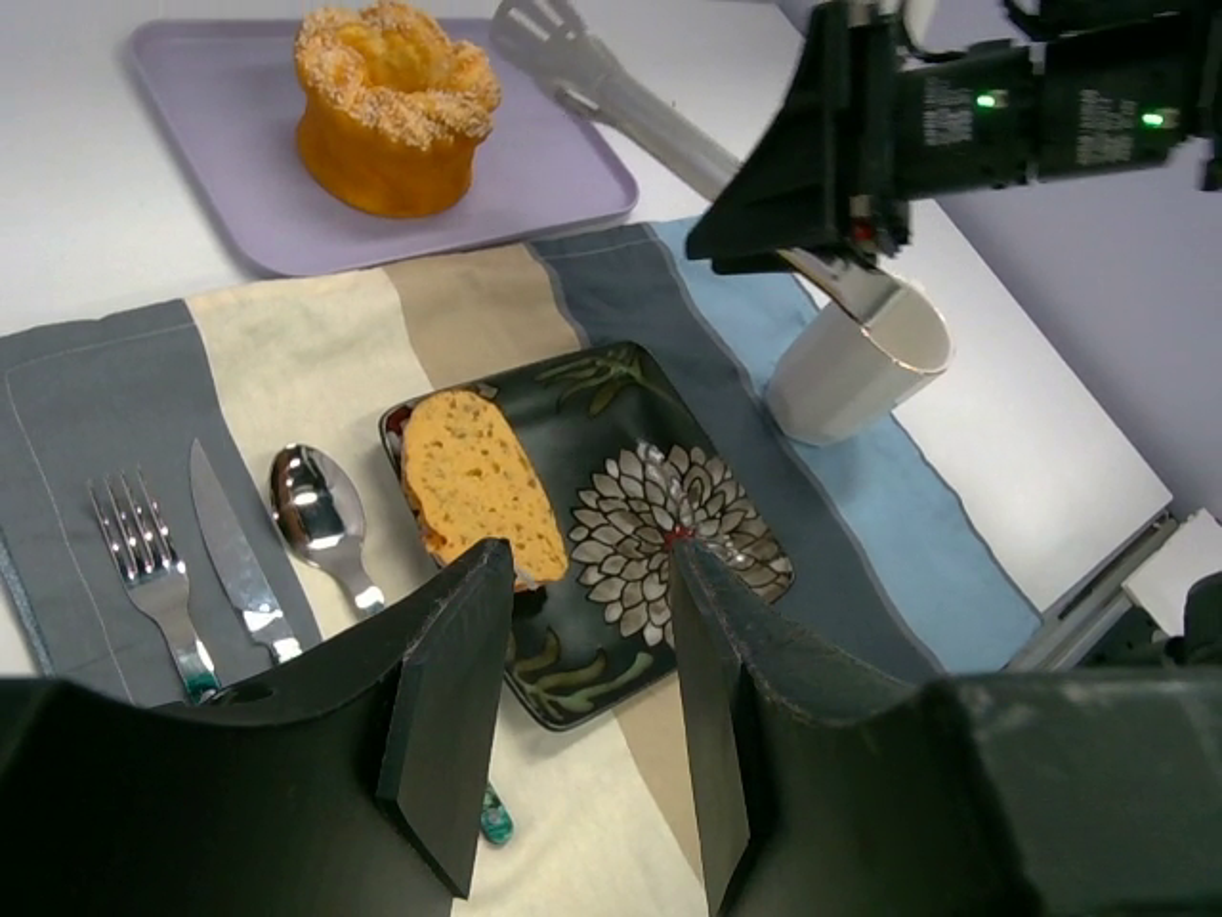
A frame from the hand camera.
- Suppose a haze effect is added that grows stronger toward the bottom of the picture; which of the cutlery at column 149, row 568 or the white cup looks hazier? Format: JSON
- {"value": "the cutlery"}
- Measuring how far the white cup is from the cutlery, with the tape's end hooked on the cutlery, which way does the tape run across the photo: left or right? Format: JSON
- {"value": "right"}
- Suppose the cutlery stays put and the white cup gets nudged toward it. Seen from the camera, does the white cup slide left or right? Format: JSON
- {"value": "left"}
